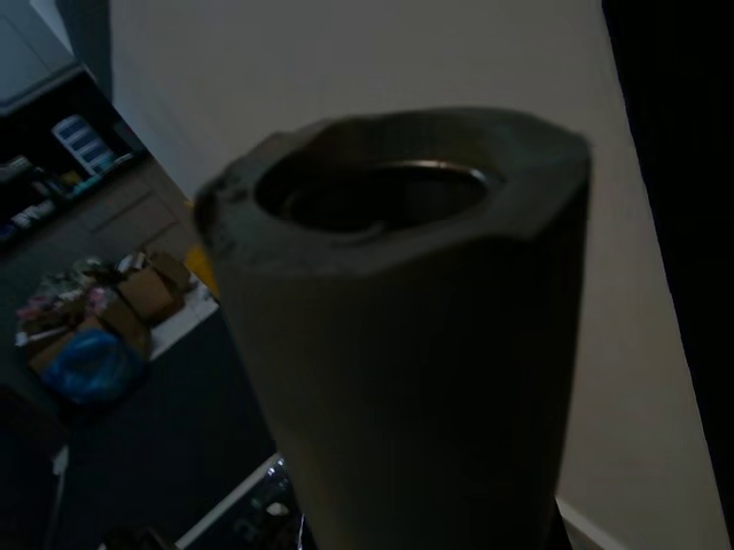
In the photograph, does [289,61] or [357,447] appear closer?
[357,447]

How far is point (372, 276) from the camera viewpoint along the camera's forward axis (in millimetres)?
55

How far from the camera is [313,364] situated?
2.41 inches

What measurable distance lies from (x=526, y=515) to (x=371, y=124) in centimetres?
7.7

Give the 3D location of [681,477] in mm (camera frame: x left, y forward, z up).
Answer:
(-256, 380, -171)

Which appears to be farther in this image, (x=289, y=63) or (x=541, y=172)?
(x=289, y=63)

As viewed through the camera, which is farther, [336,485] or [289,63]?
[289,63]

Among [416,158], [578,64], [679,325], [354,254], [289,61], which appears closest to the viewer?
[354,254]

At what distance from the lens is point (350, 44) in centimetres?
32.0

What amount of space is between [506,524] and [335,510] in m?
0.029

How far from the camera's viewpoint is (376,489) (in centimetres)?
7.1

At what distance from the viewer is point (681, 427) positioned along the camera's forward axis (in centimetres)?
33.1

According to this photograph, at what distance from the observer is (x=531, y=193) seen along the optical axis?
0.080 metres

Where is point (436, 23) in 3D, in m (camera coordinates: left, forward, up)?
(-0.036, 0.247, 0.130)

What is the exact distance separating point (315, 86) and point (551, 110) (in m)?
0.233

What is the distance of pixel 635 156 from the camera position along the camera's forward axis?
0.209 meters

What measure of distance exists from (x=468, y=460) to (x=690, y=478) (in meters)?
0.409

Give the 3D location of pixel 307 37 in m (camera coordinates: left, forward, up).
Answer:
(0.046, 0.356, 0.177)

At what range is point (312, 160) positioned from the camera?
8.6cm

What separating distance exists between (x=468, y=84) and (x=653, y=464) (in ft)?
1.193

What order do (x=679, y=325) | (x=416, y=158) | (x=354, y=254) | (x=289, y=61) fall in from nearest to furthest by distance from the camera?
(x=354, y=254)
(x=416, y=158)
(x=679, y=325)
(x=289, y=61)

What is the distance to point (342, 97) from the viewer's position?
38.0 cm

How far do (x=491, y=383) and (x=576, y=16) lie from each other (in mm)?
182
